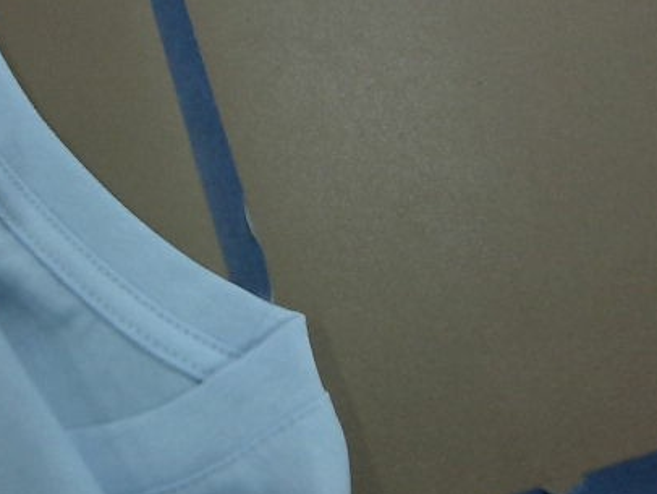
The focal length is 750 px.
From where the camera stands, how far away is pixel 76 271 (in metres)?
0.182

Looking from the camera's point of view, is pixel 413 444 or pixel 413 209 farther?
pixel 413 209

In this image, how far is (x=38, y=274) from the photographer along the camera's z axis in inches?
7.15

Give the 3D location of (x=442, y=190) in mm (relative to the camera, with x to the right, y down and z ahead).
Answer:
(30, -15, 201)

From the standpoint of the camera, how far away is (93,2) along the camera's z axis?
8.61 inches

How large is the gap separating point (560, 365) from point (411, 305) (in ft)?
0.121

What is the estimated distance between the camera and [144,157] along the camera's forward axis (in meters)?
0.199

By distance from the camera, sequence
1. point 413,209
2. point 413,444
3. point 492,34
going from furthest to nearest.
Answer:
point 492,34, point 413,209, point 413,444

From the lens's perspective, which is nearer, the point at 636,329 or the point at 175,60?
the point at 636,329

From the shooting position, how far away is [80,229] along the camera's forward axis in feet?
0.616

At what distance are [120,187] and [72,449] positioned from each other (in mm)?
68

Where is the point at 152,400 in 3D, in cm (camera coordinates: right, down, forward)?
(-4.1, 3.6, 17.4)

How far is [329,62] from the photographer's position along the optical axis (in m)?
0.215

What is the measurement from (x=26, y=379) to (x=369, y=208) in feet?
0.307

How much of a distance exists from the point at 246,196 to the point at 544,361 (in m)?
0.084

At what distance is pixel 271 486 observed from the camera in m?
0.167

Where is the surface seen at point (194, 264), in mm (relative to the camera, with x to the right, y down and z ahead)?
(-33, 4, 185)

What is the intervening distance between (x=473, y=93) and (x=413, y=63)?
0.019m

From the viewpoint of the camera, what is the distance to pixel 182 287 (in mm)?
182

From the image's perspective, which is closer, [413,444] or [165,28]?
[413,444]

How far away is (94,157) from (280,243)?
0.057 metres

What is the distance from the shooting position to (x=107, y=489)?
16.8 cm

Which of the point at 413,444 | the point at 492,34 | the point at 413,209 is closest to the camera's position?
the point at 413,444
